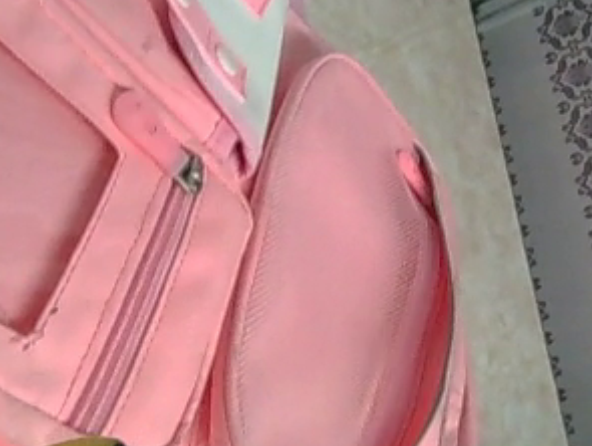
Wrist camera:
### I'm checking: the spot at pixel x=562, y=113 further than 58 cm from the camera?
yes

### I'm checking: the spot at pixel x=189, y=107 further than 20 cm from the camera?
yes

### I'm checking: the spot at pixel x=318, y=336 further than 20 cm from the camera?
yes

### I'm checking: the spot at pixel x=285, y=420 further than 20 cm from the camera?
yes

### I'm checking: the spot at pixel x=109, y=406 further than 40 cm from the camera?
no

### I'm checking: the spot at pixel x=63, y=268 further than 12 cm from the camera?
yes

